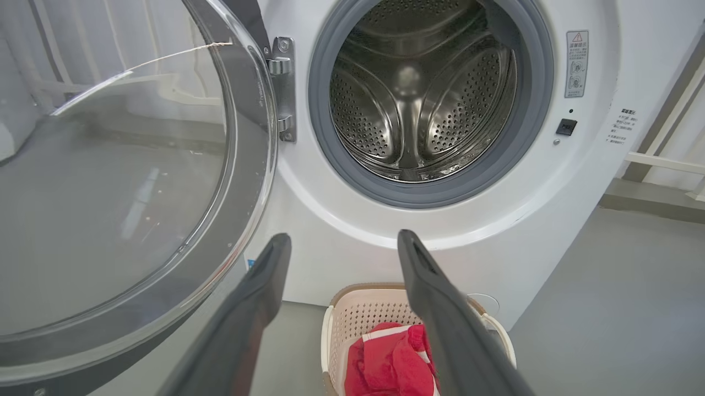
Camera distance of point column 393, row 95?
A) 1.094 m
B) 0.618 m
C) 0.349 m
B

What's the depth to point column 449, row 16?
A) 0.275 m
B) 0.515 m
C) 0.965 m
B

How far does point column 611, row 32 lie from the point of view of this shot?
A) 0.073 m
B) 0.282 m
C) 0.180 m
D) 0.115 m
B

